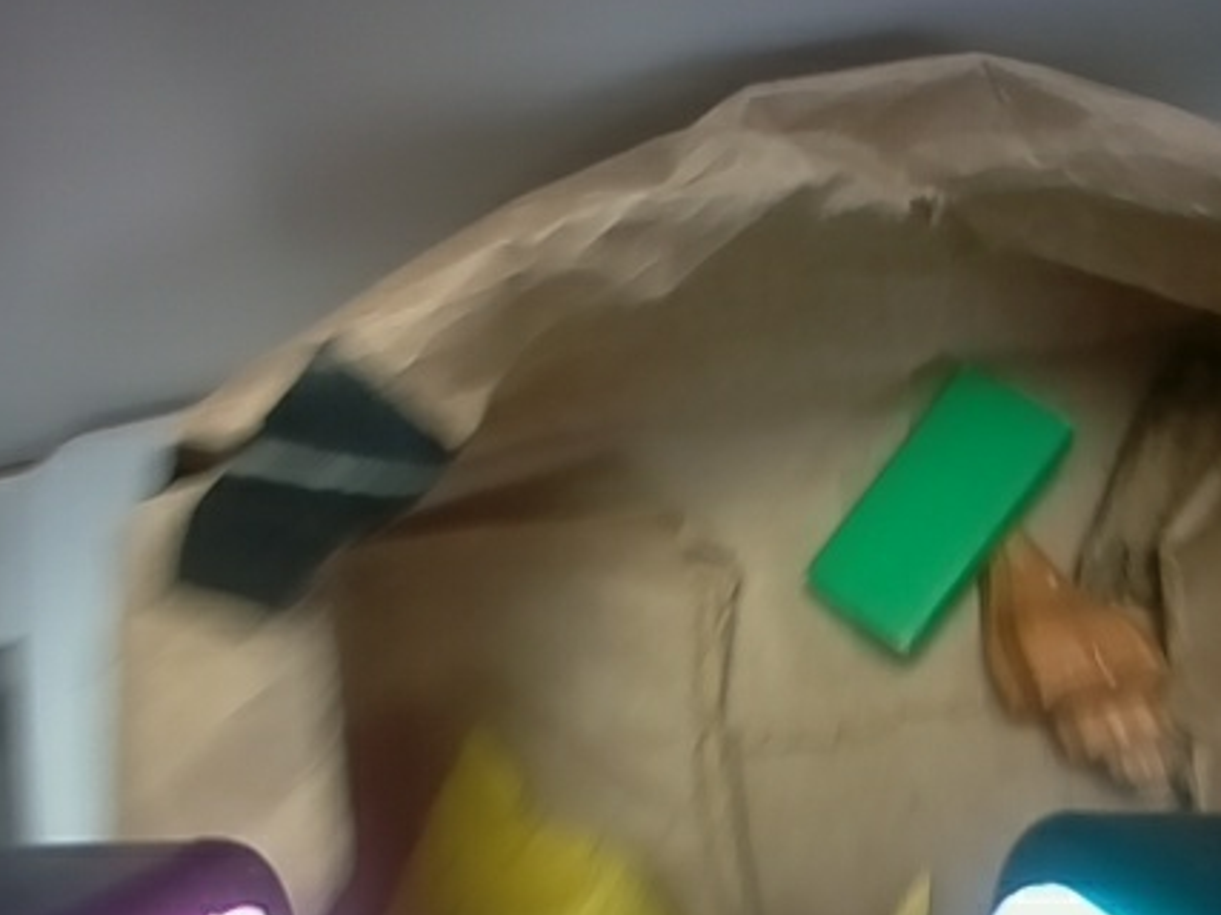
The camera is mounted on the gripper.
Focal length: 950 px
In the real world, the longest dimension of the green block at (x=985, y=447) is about 6.2 cm.
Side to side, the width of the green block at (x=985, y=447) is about 2.9 cm.
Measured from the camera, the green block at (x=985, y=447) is 20.3 cm away.
